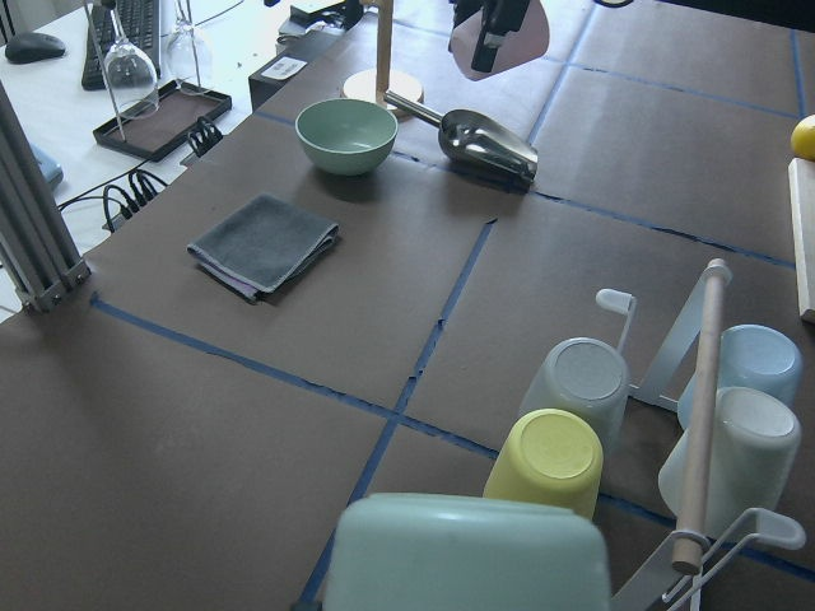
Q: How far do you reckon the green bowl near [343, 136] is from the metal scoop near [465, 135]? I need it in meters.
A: 0.173
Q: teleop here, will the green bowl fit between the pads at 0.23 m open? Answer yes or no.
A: yes
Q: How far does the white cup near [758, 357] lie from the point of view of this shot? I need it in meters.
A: 0.465
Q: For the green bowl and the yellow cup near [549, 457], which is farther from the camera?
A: green bowl
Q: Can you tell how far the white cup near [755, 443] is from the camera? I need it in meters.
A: 0.399
